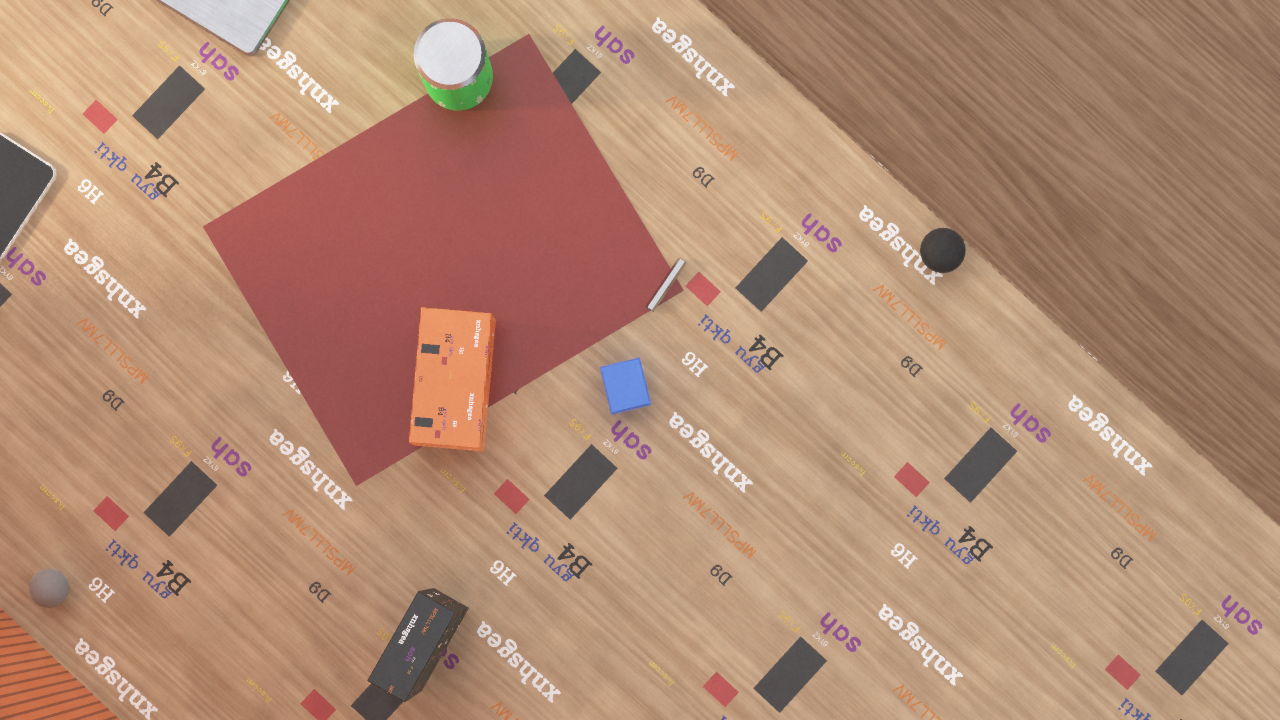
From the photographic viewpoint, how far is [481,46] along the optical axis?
7.809 feet

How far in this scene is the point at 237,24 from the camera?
2493 millimetres

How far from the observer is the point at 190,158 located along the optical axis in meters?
2.496

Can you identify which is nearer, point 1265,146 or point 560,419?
point 560,419

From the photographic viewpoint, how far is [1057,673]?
2.462 m

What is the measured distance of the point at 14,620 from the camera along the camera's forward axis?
2.464 meters

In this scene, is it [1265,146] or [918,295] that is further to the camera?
[1265,146]

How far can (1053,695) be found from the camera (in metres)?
2.460

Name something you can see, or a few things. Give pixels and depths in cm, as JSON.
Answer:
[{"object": "ball", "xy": [49, 588], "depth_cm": 243.0}]

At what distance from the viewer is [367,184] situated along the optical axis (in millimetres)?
2493

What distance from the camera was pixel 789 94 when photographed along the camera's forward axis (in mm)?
2501

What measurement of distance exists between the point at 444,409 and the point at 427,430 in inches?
0.98

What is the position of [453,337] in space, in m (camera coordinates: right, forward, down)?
(-0.172, 2.409, -0.021)

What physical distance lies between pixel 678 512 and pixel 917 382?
10.18 inches

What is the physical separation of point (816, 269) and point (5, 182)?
77.6 centimetres

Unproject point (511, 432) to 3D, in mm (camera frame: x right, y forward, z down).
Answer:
(-122, 2477, 69)

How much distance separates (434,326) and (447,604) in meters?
0.262
